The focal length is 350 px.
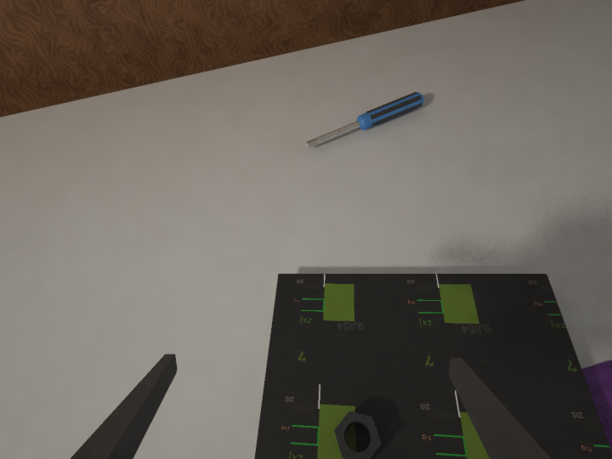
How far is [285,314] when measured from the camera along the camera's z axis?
21.1cm

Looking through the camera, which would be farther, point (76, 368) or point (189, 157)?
point (189, 157)

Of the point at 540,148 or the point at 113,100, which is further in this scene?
the point at 113,100

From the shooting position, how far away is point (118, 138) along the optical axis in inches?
14.13

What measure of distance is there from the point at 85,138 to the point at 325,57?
276 millimetres

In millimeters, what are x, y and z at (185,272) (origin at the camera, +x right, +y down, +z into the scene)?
(-88, 31, 253)

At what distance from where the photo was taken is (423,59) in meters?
0.368

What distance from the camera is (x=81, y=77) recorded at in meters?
0.468

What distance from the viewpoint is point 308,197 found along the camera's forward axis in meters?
0.278

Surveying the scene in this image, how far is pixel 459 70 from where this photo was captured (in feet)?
1.148

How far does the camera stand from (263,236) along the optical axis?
26.2 cm

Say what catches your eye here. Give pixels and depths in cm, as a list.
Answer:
- nut (362, 422): 16.5 cm
- screwdriver (375, 116): 30.5 cm

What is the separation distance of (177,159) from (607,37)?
44.4 cm

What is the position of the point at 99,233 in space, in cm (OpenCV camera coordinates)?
(-17.0, 0.3, 28.6)

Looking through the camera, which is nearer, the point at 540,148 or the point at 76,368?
the point at 76,368

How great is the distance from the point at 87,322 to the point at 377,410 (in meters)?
0.200

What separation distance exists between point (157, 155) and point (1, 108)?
13.04 inches

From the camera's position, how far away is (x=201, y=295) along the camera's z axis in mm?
240
